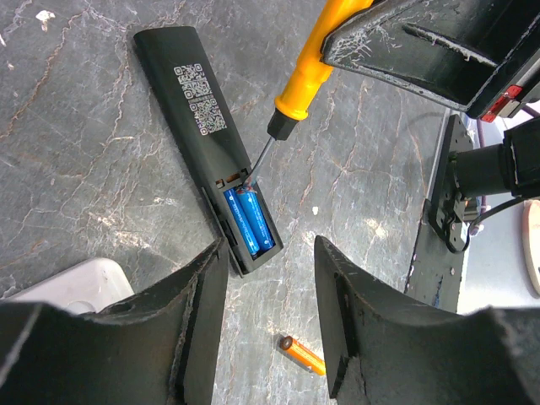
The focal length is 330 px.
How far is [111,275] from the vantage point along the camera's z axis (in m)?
0.145

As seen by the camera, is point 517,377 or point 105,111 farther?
point 105,111

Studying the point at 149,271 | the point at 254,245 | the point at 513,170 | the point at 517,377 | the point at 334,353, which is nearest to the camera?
the point at 517,377

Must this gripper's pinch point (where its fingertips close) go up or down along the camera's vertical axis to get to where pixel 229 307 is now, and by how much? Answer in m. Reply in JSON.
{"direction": "down", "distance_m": 0.044}

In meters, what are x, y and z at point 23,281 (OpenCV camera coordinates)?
(-0.107, 0.033, 0.138)

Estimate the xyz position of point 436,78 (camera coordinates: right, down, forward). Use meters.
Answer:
(0.079, -0.061, 0.160)

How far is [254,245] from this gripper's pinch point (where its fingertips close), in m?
0.057

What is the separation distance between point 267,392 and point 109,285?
0.424ft

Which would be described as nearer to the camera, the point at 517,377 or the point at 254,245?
the point at 517,377

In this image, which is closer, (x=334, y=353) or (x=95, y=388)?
(x=95, y=388)

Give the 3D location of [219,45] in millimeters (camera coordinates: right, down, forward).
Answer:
(-38, -108, 224)

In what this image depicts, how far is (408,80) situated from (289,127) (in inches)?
2.41

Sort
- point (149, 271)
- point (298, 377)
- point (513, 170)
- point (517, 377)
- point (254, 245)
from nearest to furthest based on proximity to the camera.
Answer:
point (517, 377) < point (149, 271) < point (254, 245) < point (298, 377) < point (513, 170)

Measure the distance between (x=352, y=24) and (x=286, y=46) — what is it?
14.5 cm

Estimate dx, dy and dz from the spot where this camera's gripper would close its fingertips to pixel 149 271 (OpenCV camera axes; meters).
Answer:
(-0.064, 0.016, 0.024)

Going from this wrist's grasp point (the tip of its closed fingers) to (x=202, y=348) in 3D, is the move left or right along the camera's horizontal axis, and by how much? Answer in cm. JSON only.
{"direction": "left", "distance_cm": 1.9}

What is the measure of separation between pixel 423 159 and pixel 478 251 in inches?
7.29

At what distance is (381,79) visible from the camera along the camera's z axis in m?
0.153

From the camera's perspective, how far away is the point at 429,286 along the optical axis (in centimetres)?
36.7

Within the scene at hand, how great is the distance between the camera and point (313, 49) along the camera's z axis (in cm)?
14.6

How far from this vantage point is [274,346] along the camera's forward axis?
22.0 centimetres

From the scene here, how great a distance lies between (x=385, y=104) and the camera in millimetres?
365

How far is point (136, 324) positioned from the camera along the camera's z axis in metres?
0.053

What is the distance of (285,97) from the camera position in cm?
16.2

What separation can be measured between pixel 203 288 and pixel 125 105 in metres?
0.126

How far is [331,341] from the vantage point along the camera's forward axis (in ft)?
0.349
